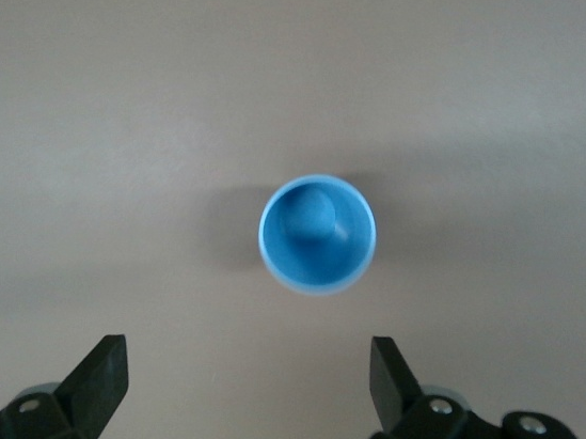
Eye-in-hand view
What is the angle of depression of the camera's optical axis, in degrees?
82
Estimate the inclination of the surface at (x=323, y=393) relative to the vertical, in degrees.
90
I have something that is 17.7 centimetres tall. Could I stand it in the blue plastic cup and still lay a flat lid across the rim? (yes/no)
no
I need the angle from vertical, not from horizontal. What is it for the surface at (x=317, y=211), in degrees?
88
